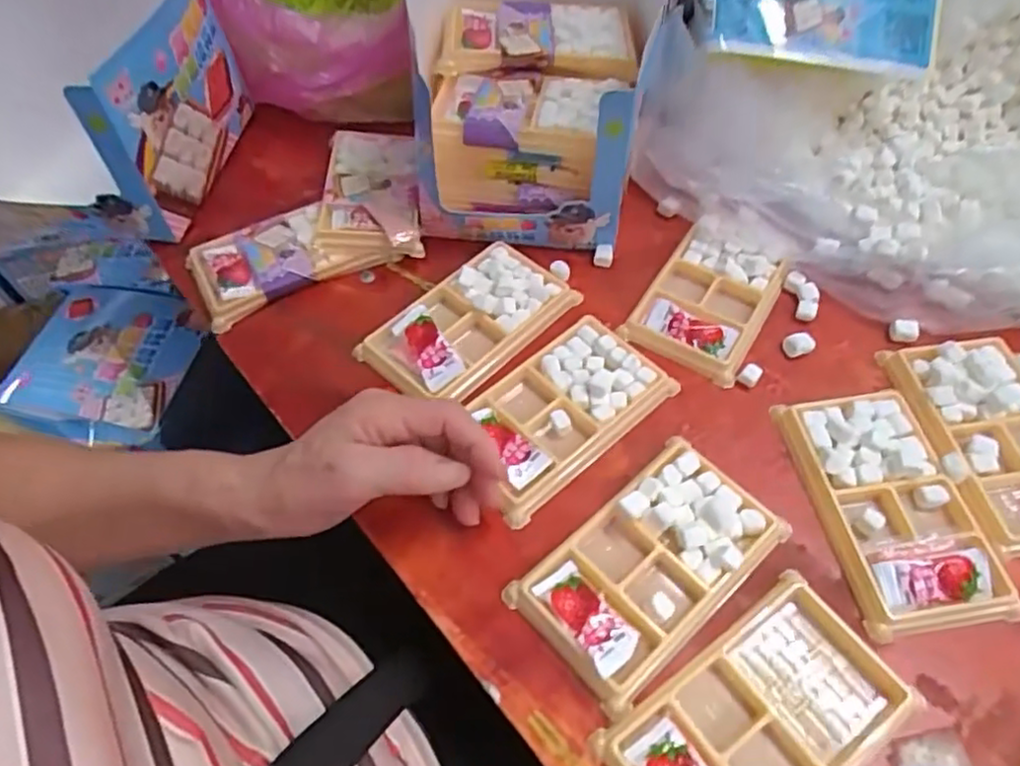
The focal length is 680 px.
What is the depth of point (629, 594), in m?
0.343
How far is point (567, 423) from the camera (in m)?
0.402
